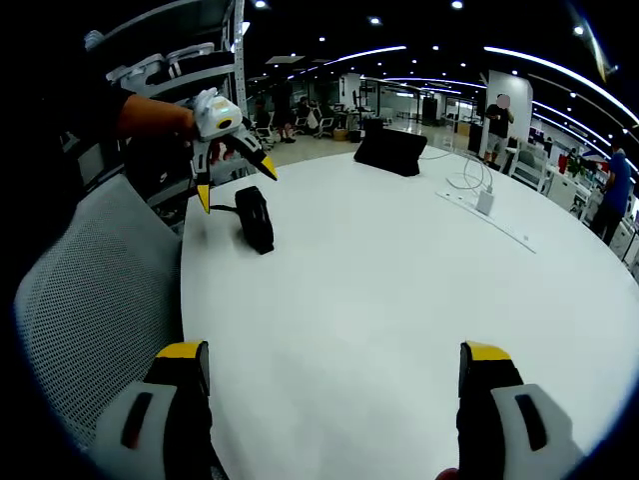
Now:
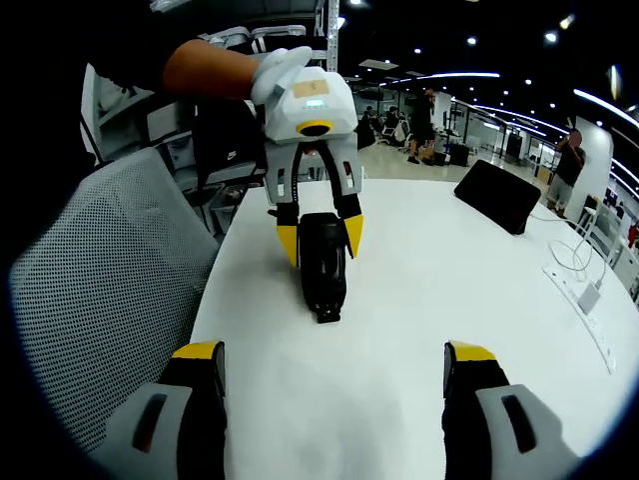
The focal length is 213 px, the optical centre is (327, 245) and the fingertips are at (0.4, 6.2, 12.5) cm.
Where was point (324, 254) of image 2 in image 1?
[253, 206]
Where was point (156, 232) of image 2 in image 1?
[134, 241]
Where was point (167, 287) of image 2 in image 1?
[147, 281]
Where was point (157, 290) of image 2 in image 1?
[139, 285]
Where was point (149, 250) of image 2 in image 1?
[128, 256]
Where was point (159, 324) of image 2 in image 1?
[144, 312]
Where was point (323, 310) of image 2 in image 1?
[261, 247]
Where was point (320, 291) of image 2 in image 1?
[256, 233]
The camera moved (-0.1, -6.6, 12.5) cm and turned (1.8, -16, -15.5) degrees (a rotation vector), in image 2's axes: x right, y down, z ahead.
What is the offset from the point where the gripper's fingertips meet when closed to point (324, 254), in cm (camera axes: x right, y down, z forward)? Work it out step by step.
Same point in image 1: (253, 206)
Lens distortion: too large to triangulate
Depth by eye ≈ 19.4 cm
Right of the camera = (x - centre x) · depth / focal length = (324 - 327) · 19.4 / 213 = -0.3 cm
Down from the camera = (y - centre y) · depth / focal length = (254 - 245) · 19.4 / 213 = 0.8 cm
Offset = (right, down, depth) - fingertips = (-0.3, 0.8, 19.4) - (0.4, 6.2, 12.5) = (-0.7, -5.4, 6.9) cm
If I closed now, would that point be between the fingertips? no
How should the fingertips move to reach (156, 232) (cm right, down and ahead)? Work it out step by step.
Same point in image 1: (134, 241)
Lens distortion: too large to triangulate
Depth by eye ≈ 20.3 cm
Right of the camera ≈ -21.6 cm
Down from the camera ≈ -1.6 cm
Offset = (right, down, depth) - fingertips = (-21.6, -1.6, 20.3) - (0.4, 6.2, 12.5) = (-22.0, -7.8, 7.8) cm
If I closed now, would that point be between the fingertips? no
